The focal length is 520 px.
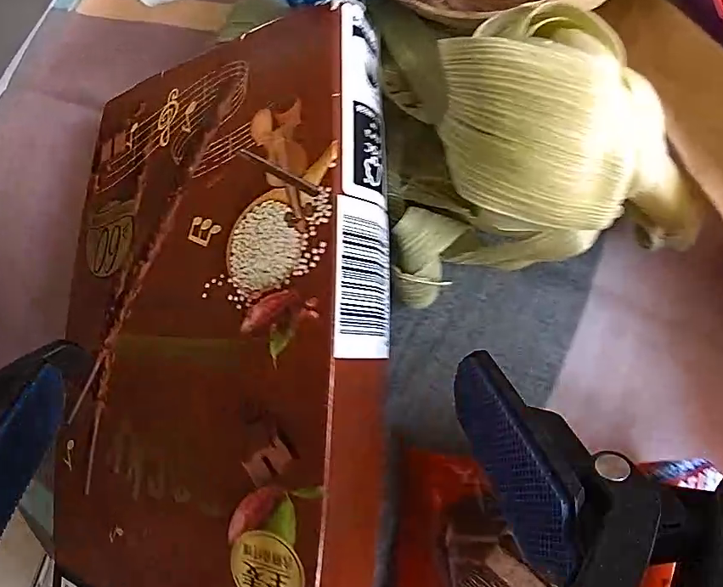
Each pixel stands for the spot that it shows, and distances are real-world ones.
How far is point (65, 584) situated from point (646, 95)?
8.39 inches

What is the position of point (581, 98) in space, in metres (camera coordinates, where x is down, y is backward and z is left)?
(-0.035, -0.090, -0.044)

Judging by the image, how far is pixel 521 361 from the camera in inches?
5.56

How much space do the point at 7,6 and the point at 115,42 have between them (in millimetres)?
1317

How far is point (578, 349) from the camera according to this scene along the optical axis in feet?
0.45

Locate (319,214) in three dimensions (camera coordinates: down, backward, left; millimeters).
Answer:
(-16, -108, 9)

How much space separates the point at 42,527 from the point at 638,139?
0.739 feet

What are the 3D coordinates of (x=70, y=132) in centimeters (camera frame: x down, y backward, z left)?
(-6.8, -19.4, 12.5)

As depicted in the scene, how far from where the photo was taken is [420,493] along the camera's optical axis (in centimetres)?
13.0

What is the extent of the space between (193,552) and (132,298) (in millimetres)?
70

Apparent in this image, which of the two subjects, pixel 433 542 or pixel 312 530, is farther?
pixel 433 542

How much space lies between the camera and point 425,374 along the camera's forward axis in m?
0.15

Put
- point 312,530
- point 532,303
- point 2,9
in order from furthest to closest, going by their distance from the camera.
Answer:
point 2,9
point 532,303
point 312,530

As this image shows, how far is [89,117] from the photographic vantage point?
0.19m

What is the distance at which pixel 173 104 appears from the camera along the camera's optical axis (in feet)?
0.45

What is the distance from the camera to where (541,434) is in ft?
0.29

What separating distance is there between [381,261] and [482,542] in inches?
2.83

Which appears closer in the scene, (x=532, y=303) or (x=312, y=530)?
(x=312, y=530)

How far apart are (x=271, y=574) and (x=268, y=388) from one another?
43 millimetres

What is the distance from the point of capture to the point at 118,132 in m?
0.15

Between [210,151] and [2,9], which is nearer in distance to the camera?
[210,151]

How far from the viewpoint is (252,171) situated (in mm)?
119

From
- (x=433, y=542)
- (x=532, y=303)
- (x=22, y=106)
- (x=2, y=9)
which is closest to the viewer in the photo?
(x=433, y=542)
